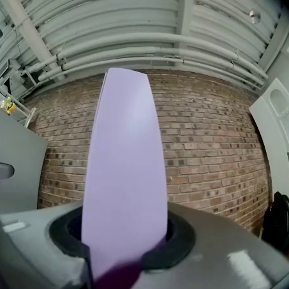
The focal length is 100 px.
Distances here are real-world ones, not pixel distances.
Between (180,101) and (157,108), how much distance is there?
26.7 cm

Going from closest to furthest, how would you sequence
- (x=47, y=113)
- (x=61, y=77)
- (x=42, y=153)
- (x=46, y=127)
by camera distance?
1. (x=42, y=153)
2. (x=46, y=127)
3. (x=47, y=113)
4. (x=61, y=77)

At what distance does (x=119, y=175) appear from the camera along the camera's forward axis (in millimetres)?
67

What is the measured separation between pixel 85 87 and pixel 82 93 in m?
0.104

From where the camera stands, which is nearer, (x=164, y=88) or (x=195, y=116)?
(x=195, y=116)

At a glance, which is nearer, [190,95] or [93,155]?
[93,155]

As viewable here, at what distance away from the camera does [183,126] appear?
81.4 centimetres

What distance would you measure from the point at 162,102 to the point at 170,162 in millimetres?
571

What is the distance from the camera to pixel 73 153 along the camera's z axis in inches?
24.84

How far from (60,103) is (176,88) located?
4.612 ft

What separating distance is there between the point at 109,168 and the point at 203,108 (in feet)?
3.764

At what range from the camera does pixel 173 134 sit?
775mm

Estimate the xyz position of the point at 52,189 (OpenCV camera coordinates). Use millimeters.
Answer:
(-711, 361, 491)

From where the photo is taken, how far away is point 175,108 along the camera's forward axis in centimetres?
89.2

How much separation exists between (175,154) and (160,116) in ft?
1.128

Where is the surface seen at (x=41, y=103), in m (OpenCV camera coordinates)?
(-1.462, -0.649, 0.853)

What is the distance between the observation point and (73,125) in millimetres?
734

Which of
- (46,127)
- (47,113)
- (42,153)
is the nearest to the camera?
(42,153)

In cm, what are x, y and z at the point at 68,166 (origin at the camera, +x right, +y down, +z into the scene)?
(-58.2, 17.0, 58.6)

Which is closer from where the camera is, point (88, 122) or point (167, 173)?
point (167, 173)

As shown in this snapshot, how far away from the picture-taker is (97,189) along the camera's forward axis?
0.186 ft

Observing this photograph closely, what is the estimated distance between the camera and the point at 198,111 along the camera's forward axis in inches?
35.72

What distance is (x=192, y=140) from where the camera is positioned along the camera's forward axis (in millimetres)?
770
